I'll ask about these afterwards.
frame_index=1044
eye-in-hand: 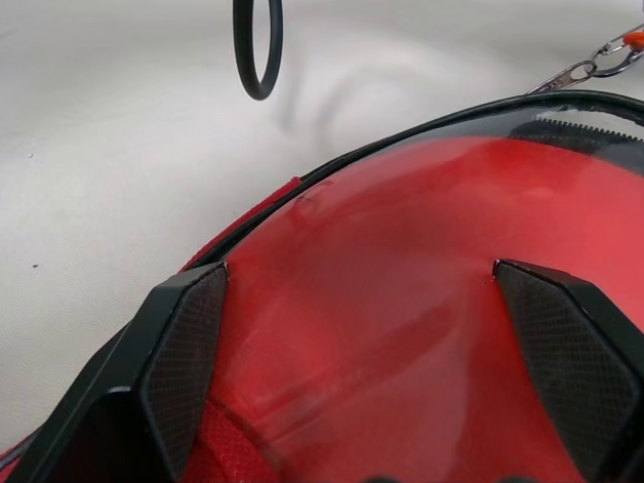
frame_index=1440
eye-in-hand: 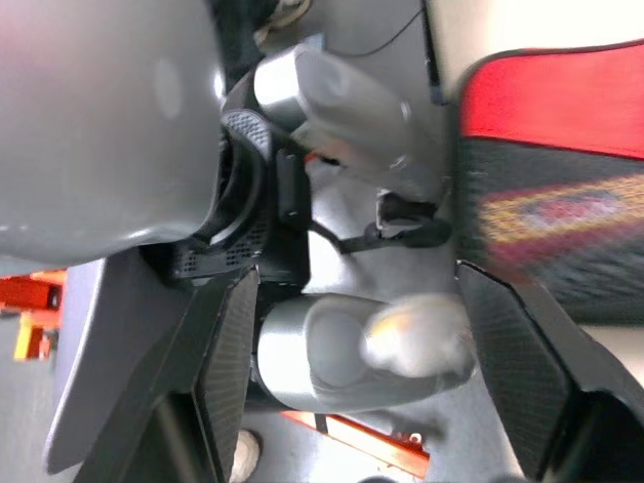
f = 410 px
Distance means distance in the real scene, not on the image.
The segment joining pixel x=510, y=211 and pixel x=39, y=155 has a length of 16 cm.
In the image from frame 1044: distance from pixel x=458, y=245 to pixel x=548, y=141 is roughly 6 cm
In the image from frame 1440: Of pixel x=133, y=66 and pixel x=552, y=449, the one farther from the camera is pixel x=133, y=66.
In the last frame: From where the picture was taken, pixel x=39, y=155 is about 11 cm away.
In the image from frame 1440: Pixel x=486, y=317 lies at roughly 9 cm from the camera.
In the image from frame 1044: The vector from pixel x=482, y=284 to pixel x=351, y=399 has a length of 4 cm.
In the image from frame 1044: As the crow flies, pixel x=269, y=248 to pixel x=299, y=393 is 4 cm.
